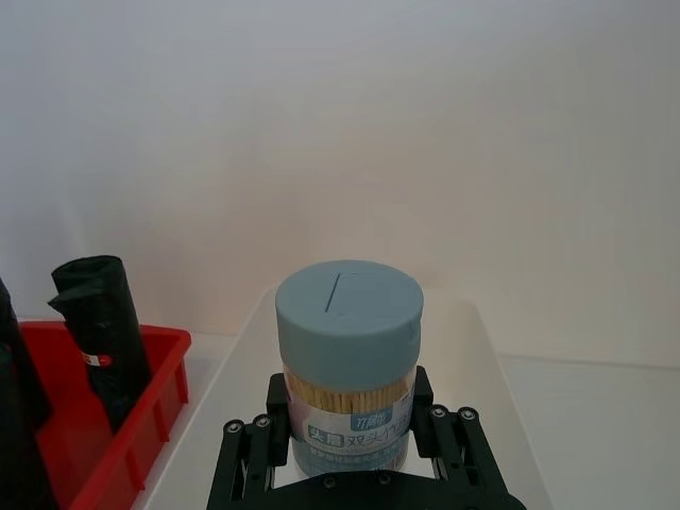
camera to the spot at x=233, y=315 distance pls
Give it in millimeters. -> 502 millimeters
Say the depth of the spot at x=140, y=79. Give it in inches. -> 15.5 inches
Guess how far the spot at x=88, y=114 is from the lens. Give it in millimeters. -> 413 millimeters
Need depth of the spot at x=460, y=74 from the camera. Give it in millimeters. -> 368 millimeters
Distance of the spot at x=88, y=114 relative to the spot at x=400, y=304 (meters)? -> 0.423 meters
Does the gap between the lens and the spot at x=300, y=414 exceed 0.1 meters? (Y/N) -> Y
